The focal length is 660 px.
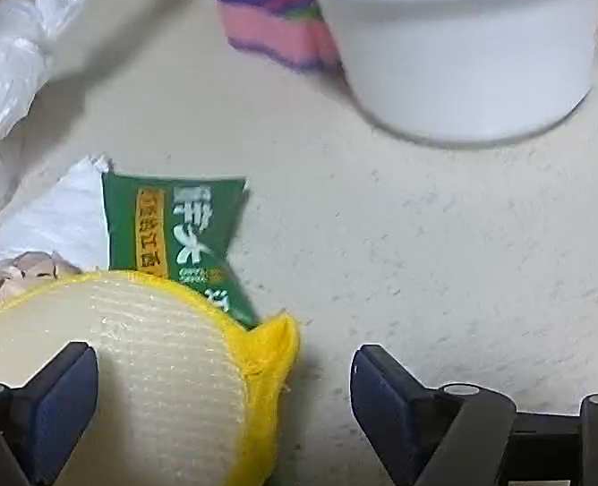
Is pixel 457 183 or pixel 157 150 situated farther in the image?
pixel 157 150

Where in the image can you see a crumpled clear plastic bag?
(0,68)

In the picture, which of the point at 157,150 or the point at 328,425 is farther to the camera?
the point at 157,150

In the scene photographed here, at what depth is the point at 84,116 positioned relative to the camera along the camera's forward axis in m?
0.37

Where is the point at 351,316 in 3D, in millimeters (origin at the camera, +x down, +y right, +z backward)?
(24, 17, -217)

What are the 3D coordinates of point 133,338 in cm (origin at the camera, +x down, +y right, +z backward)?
(2.0, -3.4, -13.7)

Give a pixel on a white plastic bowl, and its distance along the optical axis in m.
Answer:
[465, 14], 0.217 m

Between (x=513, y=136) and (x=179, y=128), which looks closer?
(x=513, y=136)

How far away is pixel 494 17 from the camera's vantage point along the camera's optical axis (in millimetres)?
217

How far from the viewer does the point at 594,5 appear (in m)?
0.23

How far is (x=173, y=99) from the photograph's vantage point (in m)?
0.36

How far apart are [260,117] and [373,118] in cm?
5.8

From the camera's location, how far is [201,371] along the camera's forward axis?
132 mm

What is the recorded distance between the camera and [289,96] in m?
0.34

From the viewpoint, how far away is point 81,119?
368 millimetres

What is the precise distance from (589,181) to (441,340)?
0.309 ft

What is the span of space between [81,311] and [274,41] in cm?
25.0

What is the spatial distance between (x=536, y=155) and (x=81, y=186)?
0.642 feet

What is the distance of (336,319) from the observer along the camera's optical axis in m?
0.22
